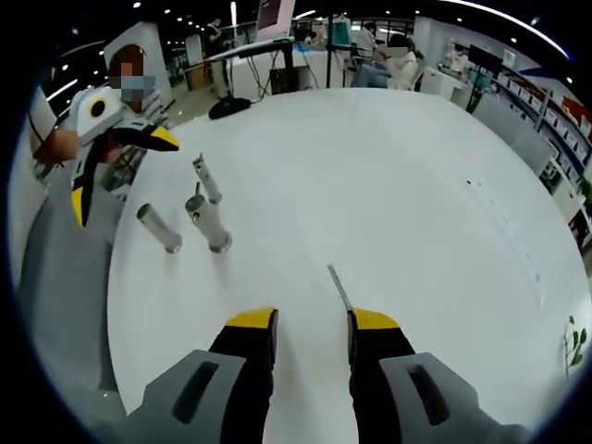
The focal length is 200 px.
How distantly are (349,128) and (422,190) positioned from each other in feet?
0.604

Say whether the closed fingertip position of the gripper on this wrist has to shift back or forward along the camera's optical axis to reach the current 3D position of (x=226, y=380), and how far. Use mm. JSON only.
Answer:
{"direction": "back", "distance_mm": 81}

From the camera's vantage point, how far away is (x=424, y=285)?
0.160m

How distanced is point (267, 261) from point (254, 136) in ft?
0.809

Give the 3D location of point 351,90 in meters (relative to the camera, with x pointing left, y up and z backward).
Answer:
(-0.142, 0.424, -0.499)

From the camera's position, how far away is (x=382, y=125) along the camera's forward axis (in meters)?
0.345

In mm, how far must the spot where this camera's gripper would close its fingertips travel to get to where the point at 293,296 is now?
39

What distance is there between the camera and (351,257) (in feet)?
0.597

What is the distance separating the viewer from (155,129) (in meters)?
0.170

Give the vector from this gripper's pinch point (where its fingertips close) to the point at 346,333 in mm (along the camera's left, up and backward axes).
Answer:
(-29, -28, -15)

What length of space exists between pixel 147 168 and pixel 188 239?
256mm

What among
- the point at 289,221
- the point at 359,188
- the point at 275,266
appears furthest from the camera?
the point at 359,188

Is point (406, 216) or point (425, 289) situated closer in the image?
point (425, 289)

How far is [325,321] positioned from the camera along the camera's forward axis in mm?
148

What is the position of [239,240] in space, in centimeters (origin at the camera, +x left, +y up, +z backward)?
(7.0, -1.7, -19.5)

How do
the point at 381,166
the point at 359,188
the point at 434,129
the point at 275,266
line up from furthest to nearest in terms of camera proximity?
the point at 434,129, the point at 381,166, the point at 359,188, the point at 275,266

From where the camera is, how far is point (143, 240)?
0.196 meters

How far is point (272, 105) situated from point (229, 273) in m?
0.416

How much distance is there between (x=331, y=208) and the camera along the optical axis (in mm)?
217

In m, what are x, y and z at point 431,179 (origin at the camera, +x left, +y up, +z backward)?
(-0.191, 0.068, -0.248)

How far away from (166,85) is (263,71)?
3.684 metres

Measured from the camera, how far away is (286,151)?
11.29 inches

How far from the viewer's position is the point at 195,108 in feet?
8.492

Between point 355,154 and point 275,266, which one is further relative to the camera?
point 355,154

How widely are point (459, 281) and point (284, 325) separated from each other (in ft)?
0.608

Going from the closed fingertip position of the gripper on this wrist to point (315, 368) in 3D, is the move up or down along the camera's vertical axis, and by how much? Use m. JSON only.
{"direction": "down", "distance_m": 0.053}

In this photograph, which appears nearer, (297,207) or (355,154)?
(297,207)
